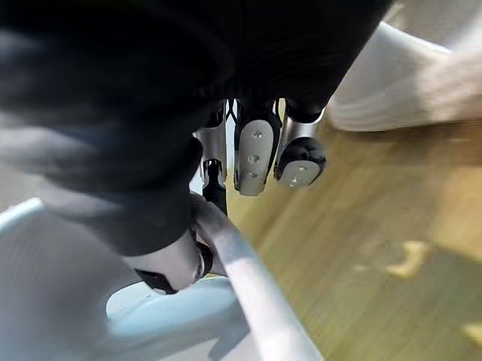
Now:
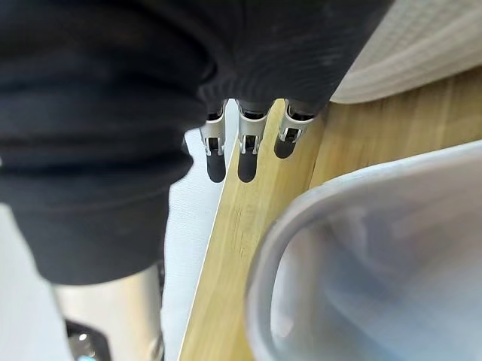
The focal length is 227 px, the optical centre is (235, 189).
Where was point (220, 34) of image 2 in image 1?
on the gripper
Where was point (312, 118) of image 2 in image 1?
on the gripper
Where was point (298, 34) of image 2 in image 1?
on the gripper
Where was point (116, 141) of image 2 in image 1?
on the gripper
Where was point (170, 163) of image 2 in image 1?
on the gripper
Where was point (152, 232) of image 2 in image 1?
on the gripper
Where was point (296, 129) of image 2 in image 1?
on the gripper
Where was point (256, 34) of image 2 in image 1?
on the gripper
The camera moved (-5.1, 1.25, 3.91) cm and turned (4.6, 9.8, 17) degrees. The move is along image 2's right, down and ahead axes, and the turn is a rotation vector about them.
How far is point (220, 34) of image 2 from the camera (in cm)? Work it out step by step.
In image 1: it moves with the camera, so can't triangulate
Estimated depth ≈ 4.5 cm
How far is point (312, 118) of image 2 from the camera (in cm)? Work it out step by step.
In image 1: it moves with the camera, so can't triangulate
Estimated depth ≈ 10.6 cm
